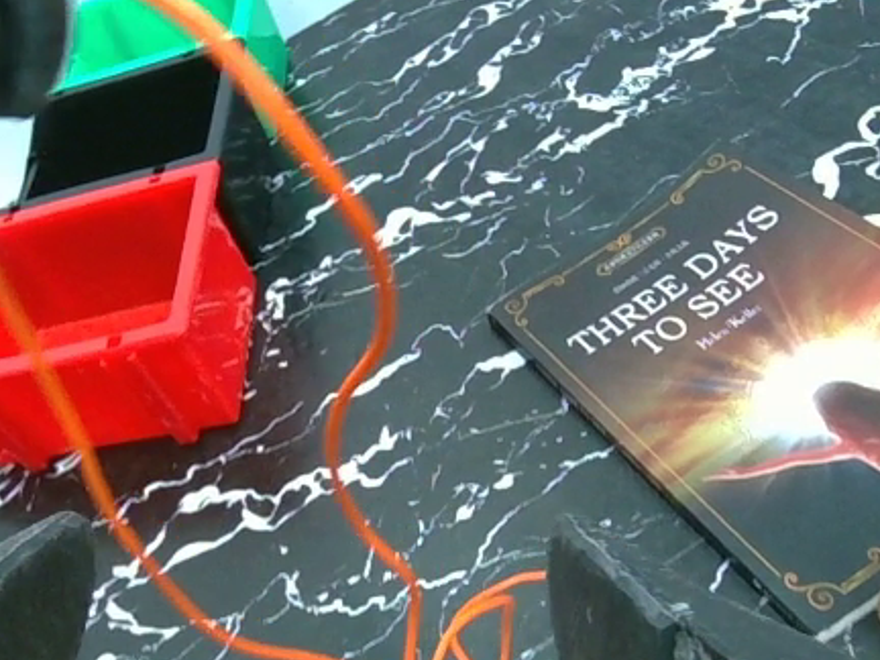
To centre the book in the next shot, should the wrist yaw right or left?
right

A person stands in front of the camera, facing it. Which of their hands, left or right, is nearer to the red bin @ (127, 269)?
right

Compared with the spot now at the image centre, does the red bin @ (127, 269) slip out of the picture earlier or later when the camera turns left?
later

